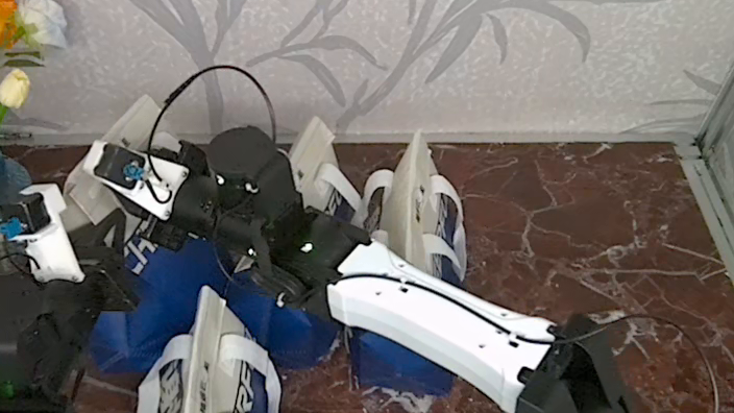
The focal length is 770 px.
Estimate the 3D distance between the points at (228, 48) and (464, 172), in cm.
41.0
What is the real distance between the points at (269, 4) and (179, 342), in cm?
54.4
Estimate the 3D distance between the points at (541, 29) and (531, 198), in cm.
25.1
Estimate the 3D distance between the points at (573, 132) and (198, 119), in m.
0.620
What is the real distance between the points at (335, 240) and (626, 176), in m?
0.706
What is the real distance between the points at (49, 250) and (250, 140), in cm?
20.9
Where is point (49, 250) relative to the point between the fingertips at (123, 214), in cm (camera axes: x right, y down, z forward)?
-4.1, 3.2, -10.4
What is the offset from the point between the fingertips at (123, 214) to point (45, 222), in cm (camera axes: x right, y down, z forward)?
-4.3, 0.6, -11.0
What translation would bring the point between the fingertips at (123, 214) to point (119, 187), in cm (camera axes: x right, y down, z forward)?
2.7, -2.5, -12.6
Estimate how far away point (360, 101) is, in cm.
122.7
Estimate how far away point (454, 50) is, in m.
1.155
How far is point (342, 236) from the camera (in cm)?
66.8
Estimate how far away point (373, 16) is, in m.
1.107
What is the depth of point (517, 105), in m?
1.232
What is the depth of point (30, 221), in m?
0.663
